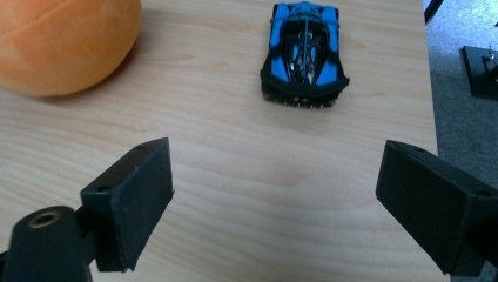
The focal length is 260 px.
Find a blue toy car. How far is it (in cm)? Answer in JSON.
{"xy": [304, 53], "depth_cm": 21.3}
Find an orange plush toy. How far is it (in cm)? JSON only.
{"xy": [62, 40], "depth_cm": 17.6}
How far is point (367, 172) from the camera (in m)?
0.186
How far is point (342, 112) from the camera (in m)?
0.215
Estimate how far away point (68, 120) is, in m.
0.218
